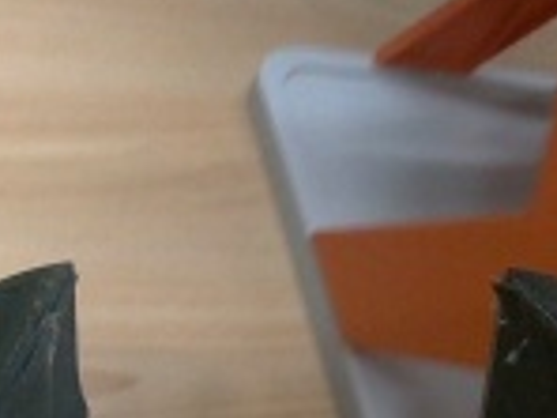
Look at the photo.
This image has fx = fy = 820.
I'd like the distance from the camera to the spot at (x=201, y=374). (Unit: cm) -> ~21.0 centimetres
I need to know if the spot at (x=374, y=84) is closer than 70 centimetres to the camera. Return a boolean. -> True
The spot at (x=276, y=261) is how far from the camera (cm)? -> ~24.4 centimetres
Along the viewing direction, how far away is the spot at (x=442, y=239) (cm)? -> ~18.5 centimetres
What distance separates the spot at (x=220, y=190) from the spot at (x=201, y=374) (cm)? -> ~6.7 centimetres
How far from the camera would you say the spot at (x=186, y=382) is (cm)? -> ~20.7 centimetres
